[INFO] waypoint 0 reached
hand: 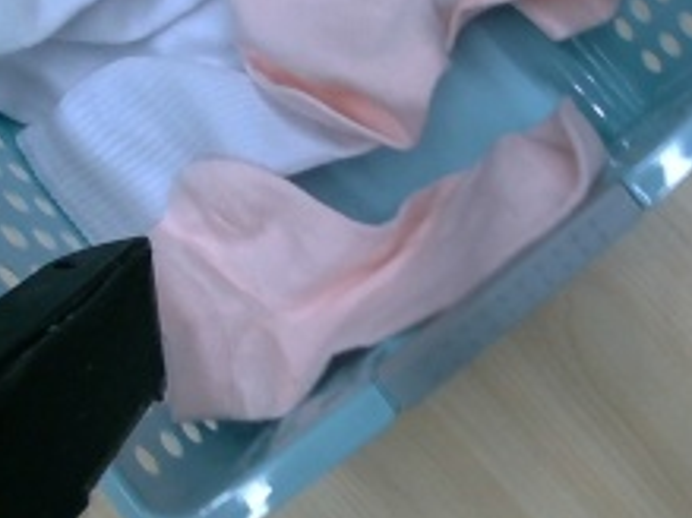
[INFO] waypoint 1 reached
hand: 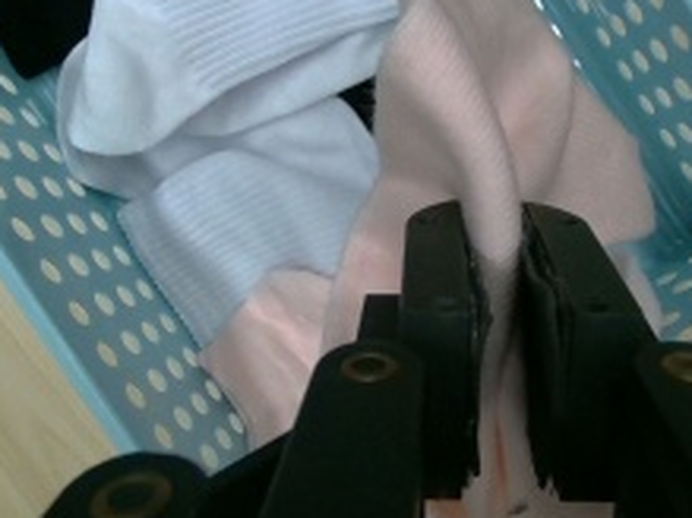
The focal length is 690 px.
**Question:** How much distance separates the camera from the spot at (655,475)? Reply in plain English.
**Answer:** I'd estimate 6.4 cm.

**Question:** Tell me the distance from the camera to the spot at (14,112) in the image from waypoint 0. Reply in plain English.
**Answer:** Around 25.5 cm.

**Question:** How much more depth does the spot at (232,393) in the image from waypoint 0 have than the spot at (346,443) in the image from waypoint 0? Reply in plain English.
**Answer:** 5.0 cm behind.

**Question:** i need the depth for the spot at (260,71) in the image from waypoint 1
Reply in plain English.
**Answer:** That's 24.1 cm.

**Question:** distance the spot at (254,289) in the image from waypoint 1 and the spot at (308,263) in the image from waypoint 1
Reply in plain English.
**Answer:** Somewhere around 3.0 cm.

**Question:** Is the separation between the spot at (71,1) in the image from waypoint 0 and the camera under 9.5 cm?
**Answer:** No

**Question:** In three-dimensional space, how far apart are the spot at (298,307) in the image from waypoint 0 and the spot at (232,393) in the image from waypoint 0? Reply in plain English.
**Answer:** Roughly 3.6 cm.

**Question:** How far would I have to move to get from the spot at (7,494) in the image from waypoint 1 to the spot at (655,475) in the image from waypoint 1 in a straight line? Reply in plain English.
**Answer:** It's about 29.5 cm.

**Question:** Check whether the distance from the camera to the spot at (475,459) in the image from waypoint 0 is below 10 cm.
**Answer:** No

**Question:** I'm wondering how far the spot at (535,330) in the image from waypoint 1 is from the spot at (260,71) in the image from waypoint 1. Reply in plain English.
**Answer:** I'd say 18.0 cm.

